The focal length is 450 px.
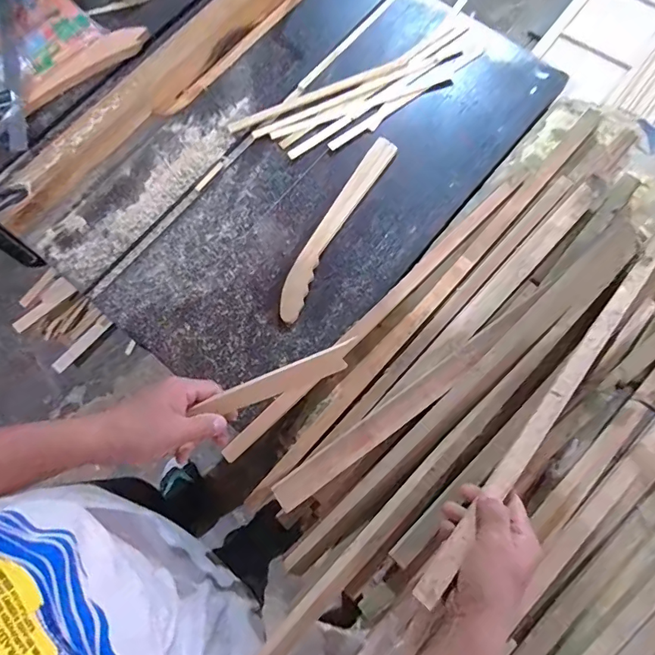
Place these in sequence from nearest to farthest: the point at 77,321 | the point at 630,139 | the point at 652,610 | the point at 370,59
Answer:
the point at 652,610, the point at 630,139, the point at 370,59, the point at 77,321

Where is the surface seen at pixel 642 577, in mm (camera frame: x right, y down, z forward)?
(361, 287, 517)

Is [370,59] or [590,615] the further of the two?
[370,59]

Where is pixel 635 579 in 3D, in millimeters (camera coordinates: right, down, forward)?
(353, 289, 517)

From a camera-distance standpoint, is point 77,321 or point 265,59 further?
point 77,321

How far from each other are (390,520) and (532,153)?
0.563 metres

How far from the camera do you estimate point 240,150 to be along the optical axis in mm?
708

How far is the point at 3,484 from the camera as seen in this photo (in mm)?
391

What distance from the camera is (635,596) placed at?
20.07 inches

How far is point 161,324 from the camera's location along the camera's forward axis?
0.631 m

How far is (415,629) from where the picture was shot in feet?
1.620

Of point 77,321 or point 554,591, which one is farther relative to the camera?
point 77,321

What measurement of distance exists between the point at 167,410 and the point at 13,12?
0.769 m

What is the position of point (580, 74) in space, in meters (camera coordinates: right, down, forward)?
(0.449, -0.449, 0.800)

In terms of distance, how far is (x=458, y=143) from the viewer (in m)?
0.694

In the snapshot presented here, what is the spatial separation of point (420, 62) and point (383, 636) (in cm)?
81.1

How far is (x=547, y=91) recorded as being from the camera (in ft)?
2.360

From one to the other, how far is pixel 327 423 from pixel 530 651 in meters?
0.339

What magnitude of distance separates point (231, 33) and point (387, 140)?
1.068ft

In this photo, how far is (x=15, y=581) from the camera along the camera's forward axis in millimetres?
272

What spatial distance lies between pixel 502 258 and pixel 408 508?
1.160ft

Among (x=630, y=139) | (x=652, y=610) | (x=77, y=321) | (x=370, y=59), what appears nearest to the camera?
(x=652, y=610)

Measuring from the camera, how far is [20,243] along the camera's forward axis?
2.264 ft
